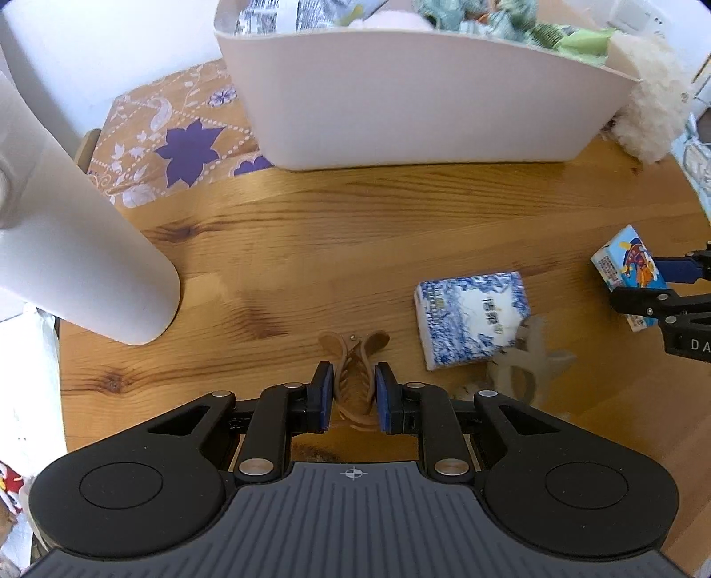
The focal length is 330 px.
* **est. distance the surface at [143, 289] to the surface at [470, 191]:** 22.2 centimetres
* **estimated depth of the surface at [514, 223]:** 21.8 centimetres
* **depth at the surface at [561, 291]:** 20.2 centimetres
